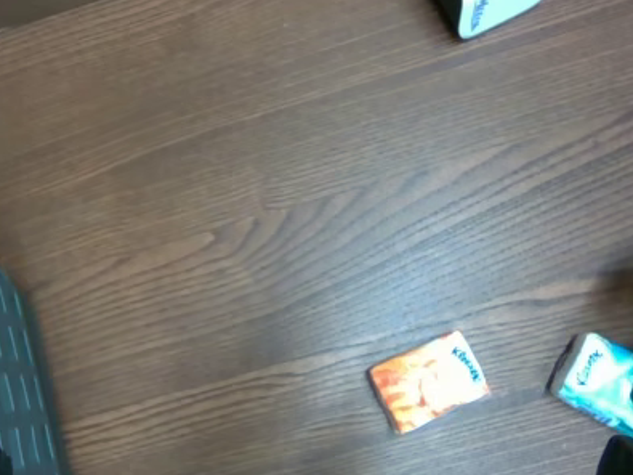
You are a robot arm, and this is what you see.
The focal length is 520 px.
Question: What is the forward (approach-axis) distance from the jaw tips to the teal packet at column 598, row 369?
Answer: about 0.233 m

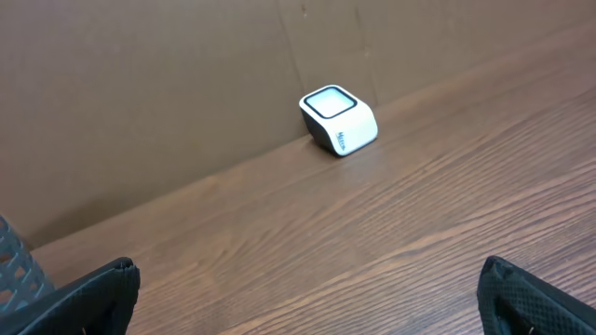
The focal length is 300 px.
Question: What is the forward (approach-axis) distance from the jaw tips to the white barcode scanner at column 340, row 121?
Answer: about 0.406 m

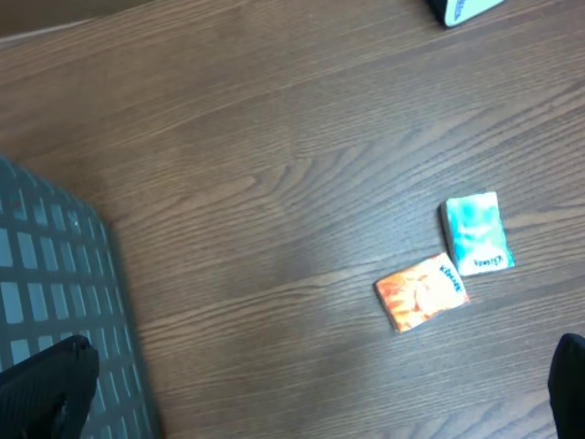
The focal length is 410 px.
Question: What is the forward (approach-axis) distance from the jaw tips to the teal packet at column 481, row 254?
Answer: about 0.251 m

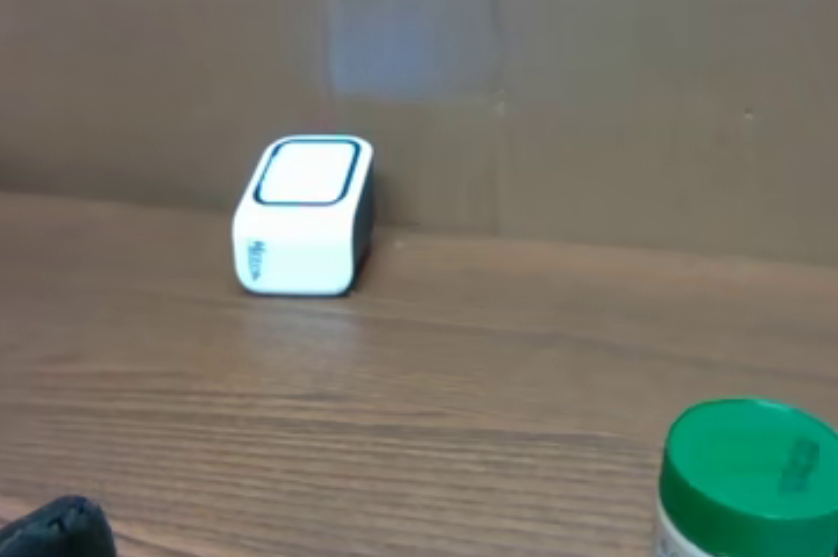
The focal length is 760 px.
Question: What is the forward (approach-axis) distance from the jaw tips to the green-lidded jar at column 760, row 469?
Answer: about 0.132 m

